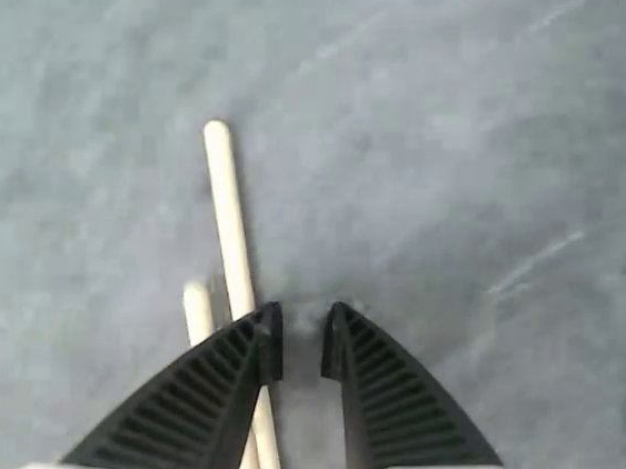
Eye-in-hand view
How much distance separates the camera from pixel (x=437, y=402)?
It's about 9.5 cm away.

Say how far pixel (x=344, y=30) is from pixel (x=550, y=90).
Estimated: 5.8 cm.

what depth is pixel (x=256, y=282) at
Maybe 15.1 cm.

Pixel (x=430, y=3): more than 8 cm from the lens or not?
yes

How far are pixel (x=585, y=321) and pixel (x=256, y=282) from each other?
Roughly 9.3 cm in a straight line.

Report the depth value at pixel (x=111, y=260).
Looks like 15.7 cm.

